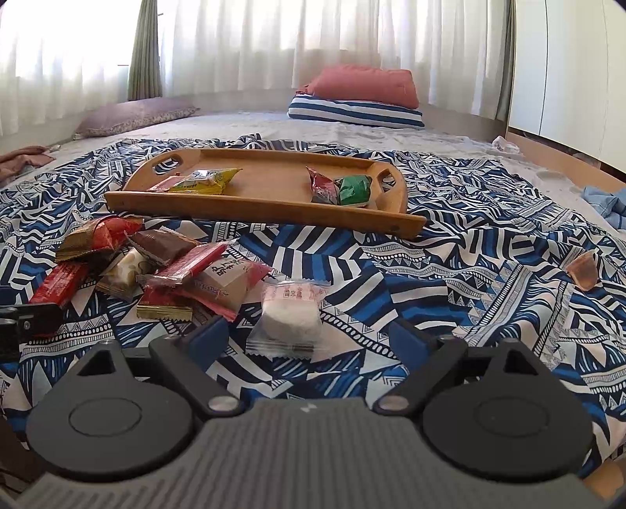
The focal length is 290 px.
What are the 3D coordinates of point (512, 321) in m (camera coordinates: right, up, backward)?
(0.137, -0.049, -0.159)

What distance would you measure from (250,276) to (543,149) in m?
1.415

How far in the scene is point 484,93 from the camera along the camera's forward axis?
136.0 centimetres

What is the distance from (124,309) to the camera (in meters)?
0.170

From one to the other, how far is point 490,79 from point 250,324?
1.943 metres

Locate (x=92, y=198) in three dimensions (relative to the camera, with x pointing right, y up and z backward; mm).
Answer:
(-315, 75, -334)

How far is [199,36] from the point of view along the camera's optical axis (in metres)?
1.377

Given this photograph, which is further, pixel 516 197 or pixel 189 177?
pixel 516 197

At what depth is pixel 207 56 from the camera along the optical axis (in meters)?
1.452

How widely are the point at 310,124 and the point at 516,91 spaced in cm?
120.8

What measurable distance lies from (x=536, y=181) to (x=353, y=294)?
753mm

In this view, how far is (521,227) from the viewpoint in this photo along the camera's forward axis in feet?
1.081

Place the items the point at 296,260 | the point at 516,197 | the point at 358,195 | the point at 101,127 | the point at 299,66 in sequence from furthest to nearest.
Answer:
the point at 299,66, the point at 101,127, the point at 516,197, the point at 358,195, the point at 296,260

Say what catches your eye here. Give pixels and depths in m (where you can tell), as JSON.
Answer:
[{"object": "green packet", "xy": [354, 190], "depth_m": 0.334}, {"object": "red packet", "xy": [321, 184], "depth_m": 0.360}, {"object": "small jelly cup", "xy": [583, 270]}, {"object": "clear-wrapped white sweet", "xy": [292, 313]}]

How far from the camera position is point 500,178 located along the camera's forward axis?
1.970 feet

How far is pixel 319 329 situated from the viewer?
15.1 cm

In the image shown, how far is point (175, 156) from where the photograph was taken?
1.433 ft

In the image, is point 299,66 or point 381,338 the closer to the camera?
point 381,338
